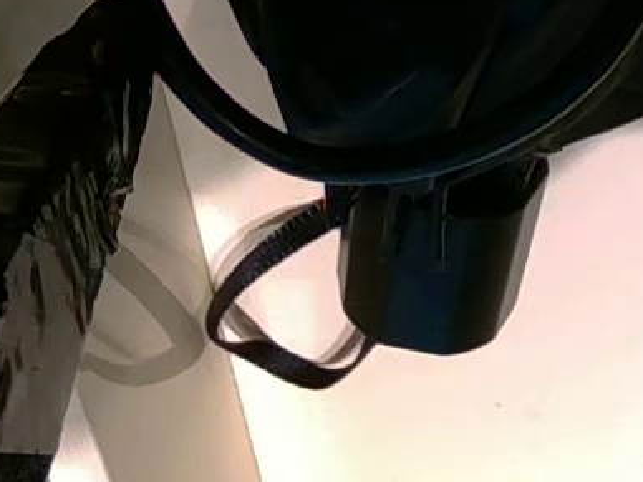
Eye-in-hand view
**Question:** Are the camera and point x=207, y=285 separated by more than 37 cm?
**Answer:** no

**Question:** Assess if point x=20, y=307 is at a larger distance from the camera than point x=413, y=241.
**Answer:** no

**Question:** what's the real distance point x=610, y=169 to point x=207, y=285
Report lengths in centimeters. Tell me briefly.
**Answer:** As the crow flies, point x=610, y=169 to point x=207, y=285 is 9.8 cm.

**Question:** How far is point x=438, y=366 from me, looking through this camera? Report lengths in centimeters. Use a full sentence.
**Answer:** Seen from the camera, point x=438, y=366 lies at a depth of 26.7 cm.

**Question:** Quick one: depth of point x=524, y=401? Report lengths in centimeters. Tell me briefly.
**Answer:** Judging by eye, point x=524, y=401 is 27.0 cm from the camera.

